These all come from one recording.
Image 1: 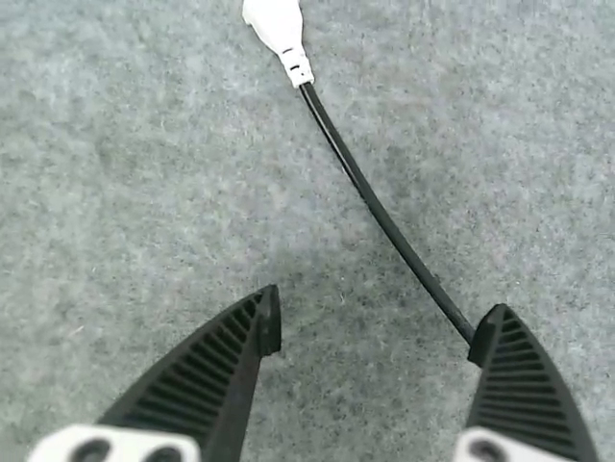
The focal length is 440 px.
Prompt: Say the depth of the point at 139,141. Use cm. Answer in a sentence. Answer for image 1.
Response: The scene depth at the point at 139,141 is 16 centimeters.

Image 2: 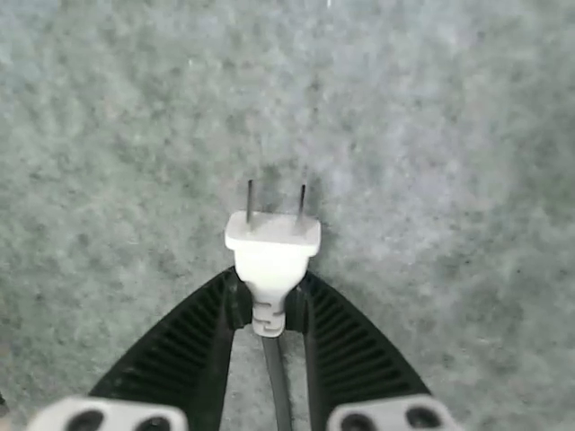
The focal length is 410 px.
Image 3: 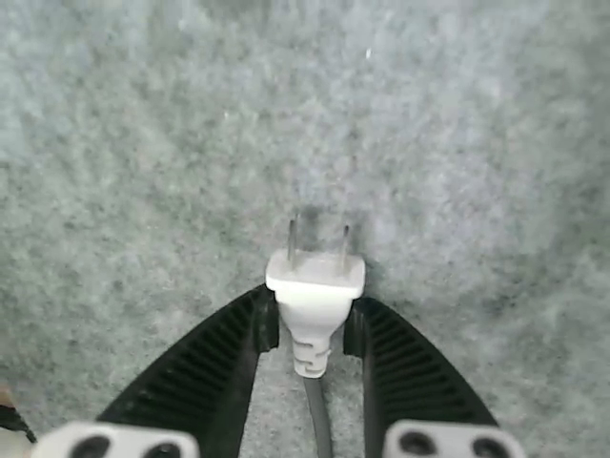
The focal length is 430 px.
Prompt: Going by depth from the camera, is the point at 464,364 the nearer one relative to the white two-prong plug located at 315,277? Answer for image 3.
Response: No.

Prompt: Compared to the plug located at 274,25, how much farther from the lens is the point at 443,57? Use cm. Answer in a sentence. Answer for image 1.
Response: Along the viewing axis, the point at 443,57 lies beyond the plug located at 274,25 by 3 centimeters.

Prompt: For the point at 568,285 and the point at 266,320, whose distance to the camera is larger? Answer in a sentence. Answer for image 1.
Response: Depth comparison of the point at 568,285 and the point at 266,320: the farther is the point at 568,285.

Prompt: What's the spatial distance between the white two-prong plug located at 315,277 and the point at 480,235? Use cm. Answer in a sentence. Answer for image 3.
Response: The distance of the white two-prong plug located at 315,277 from the point at 480,235 is about 5 centimeters.

